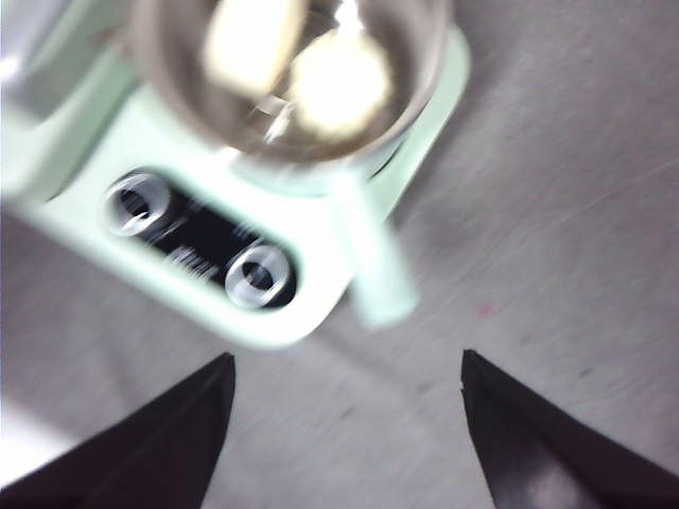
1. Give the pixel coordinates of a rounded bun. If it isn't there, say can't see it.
[341, 85]
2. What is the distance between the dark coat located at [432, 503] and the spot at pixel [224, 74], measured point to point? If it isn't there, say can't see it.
can't see it
